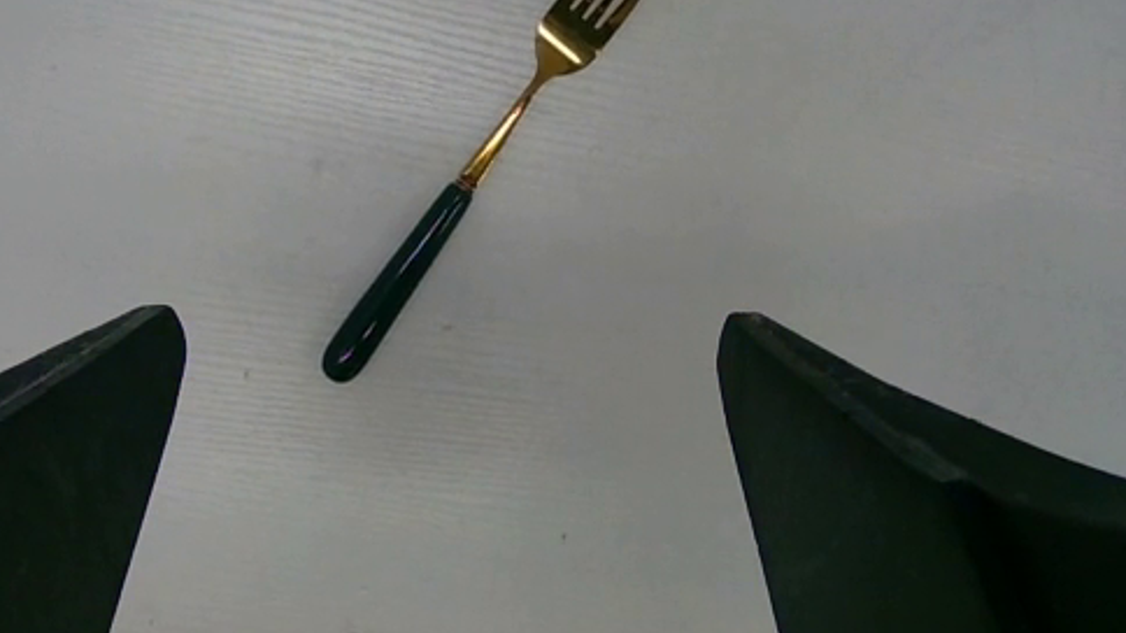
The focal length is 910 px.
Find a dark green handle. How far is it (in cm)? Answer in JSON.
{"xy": [371, 319], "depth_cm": 32.2}
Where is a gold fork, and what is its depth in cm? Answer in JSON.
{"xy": [594, 5], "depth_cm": 32.5}
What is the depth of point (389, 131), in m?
0.324
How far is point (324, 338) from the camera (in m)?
0.329
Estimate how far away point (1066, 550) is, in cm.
6.2
